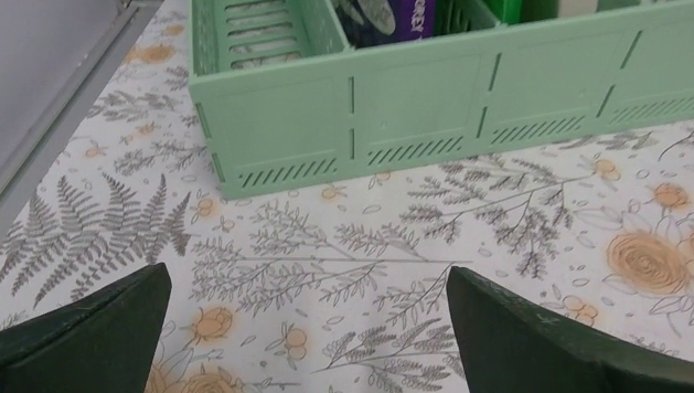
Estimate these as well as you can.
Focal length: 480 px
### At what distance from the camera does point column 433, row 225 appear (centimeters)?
28.2 centimeters or so.

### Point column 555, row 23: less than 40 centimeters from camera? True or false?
True

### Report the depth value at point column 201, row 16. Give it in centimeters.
It's 32.8 centimeters away.

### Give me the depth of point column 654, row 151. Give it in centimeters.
Around 31.8 centimeters.

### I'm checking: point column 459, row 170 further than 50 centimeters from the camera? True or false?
False

